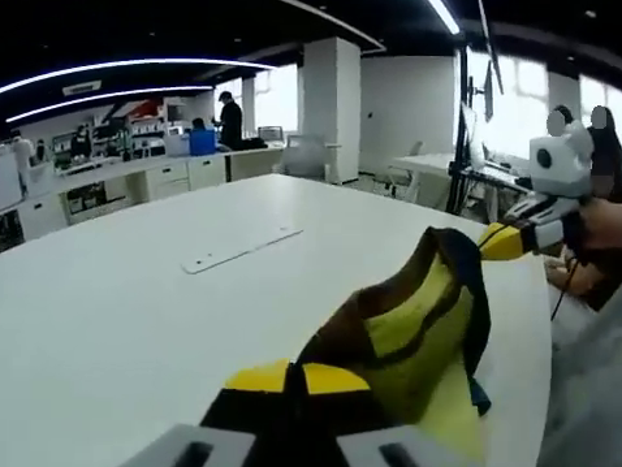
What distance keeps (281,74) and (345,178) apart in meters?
2.930

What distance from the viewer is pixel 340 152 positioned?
4439 millimetres

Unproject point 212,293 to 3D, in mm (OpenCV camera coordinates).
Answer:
(-154, 94, 405)

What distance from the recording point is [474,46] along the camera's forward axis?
3.160m

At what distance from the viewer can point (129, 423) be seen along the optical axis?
0.582ft

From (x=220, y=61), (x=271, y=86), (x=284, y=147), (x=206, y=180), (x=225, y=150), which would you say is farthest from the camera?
(x=271, y=86)

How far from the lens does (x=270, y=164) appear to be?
121.93 inches

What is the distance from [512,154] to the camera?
3.476m

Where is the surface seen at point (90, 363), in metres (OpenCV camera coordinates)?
(-0.278, 0.163, 0.233)

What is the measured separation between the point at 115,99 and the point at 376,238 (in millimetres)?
7335

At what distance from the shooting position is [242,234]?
0.623m

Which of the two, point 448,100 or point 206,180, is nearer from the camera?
point 206,180

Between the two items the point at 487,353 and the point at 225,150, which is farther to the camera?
the point at 225,150

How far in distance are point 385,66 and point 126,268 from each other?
5.615 m

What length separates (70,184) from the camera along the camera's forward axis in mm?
1604

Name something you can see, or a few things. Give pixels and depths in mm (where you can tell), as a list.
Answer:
- white table [98,319]: 311 mm
- garment [417,332]

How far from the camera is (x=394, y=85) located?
14.988 feet

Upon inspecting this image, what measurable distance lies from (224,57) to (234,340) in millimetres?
5986
